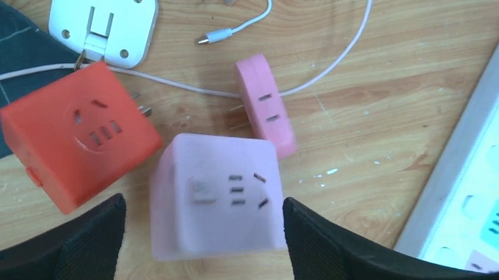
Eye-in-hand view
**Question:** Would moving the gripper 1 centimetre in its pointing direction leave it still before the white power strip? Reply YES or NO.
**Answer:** YES

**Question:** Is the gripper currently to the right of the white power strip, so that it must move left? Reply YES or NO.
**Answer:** NO

